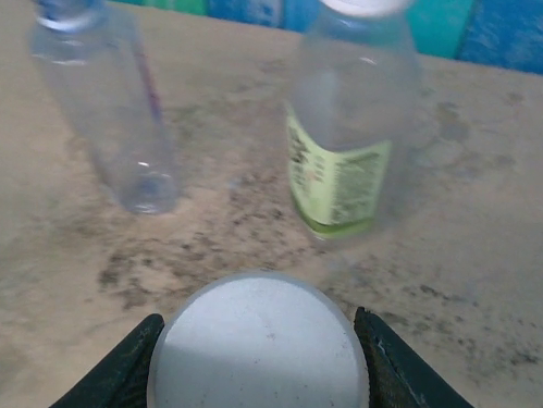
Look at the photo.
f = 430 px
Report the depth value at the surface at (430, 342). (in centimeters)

The surface at (430, 342) sits about 27.7 cm away.

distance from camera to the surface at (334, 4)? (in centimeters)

Roughly 16.8 cm from the viewpoint.

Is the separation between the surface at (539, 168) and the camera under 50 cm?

yep

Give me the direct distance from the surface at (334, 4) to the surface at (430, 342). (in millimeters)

Around 214 mm, point to point.

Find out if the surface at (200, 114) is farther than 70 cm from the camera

nope

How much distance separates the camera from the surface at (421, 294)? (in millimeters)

Looks like 295 mm.

